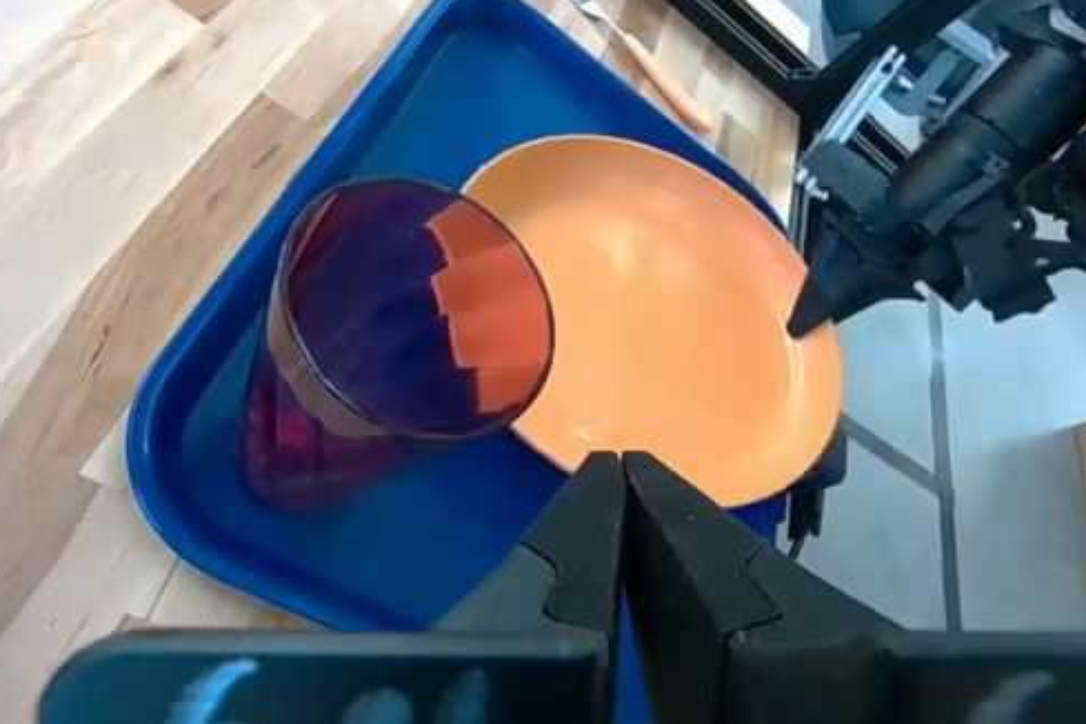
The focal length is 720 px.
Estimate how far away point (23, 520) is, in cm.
27.8
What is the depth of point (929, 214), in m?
0.40
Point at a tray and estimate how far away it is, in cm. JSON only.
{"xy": [483, 85], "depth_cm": 52.1}
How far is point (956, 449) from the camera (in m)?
2.57
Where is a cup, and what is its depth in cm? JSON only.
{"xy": [418, 314], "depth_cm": 27.2}
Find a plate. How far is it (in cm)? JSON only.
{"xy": [685, 380], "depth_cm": 46.9}
